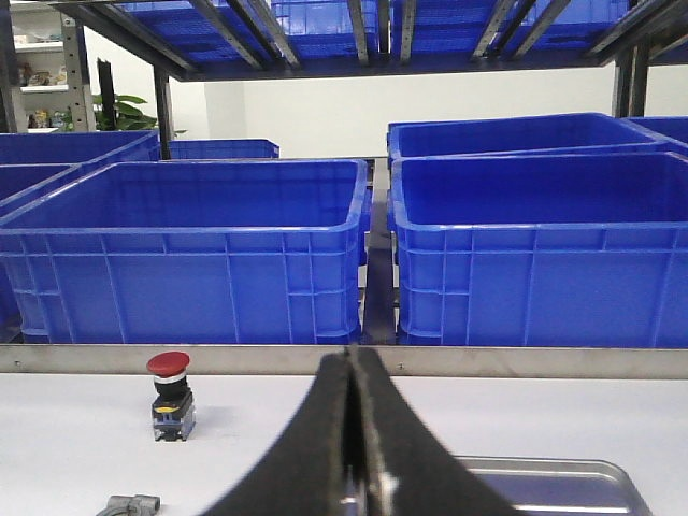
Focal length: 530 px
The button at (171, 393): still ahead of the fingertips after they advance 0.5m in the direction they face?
no
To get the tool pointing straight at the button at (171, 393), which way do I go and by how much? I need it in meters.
0.161m to the left; 0.229m down
